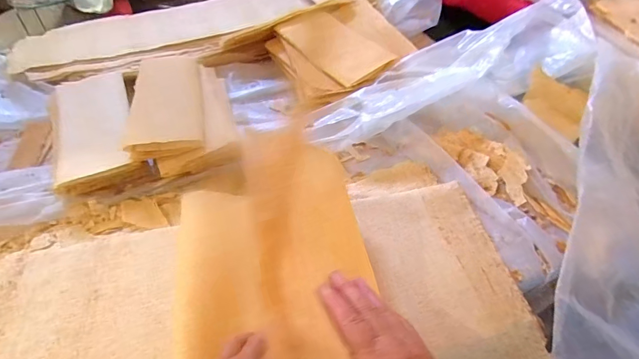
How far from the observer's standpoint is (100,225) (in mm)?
551

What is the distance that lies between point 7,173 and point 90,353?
1.259ft

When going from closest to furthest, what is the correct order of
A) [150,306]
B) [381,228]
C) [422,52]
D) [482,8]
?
[150,306] → [381,228] → [422,52] → [482,8]

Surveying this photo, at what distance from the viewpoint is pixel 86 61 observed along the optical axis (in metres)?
0.831

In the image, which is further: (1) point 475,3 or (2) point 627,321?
(1) point 475,3

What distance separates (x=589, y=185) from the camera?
461mm

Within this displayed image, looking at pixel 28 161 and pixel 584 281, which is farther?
pixel 28 161

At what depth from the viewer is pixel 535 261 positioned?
1.642ft

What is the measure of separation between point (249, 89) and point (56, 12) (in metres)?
1.634

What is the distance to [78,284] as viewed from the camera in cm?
47.9

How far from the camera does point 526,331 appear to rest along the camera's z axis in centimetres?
44.2

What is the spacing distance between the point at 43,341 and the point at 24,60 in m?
0.667

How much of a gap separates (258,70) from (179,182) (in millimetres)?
326

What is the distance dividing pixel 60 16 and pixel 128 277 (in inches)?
74.83

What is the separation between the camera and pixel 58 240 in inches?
21.03

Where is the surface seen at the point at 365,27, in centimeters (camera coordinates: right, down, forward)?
(9.1, -30.5, 80.0)

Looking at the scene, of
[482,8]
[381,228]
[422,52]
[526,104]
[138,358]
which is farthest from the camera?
[482,8]

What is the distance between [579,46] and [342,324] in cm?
57.5

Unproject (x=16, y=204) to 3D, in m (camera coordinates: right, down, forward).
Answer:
(-0.431, 0.035, 0.548)

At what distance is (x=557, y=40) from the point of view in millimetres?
633

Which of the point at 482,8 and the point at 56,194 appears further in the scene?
the point at 482,8

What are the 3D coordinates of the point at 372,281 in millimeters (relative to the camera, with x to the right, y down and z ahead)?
(57, 111, 422)

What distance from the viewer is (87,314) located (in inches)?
17.83
